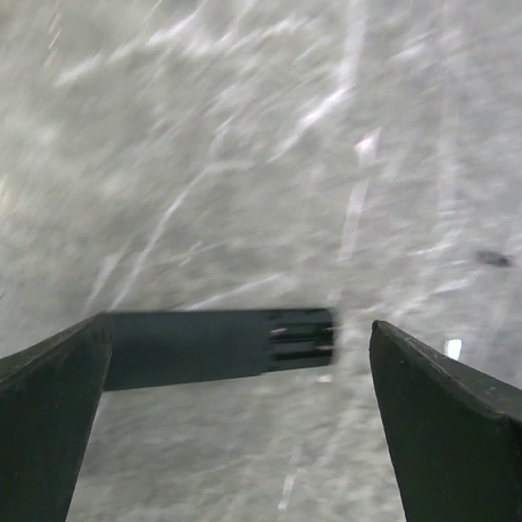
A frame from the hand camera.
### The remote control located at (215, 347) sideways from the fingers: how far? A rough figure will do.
Maybe 2 cm left.

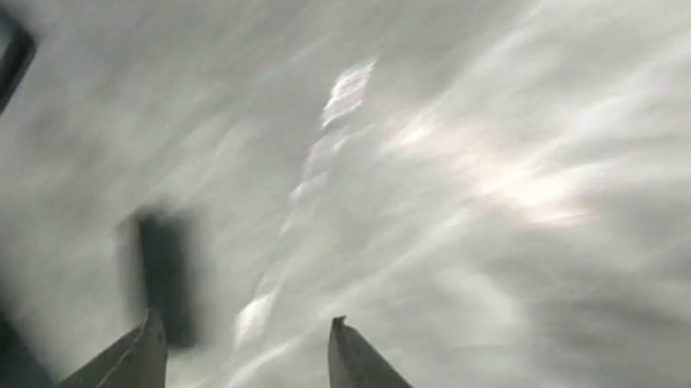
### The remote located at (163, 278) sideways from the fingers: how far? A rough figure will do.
Maybe 4 cm left.

